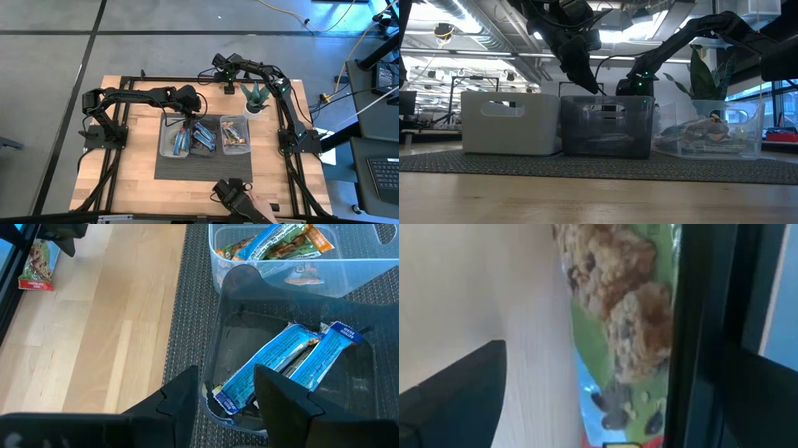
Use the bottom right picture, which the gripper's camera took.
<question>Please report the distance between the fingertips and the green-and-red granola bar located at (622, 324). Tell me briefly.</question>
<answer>The distance separating the green-and-red granola bar located at (622, 324) from the fingertips is 0.021 m.</answer>
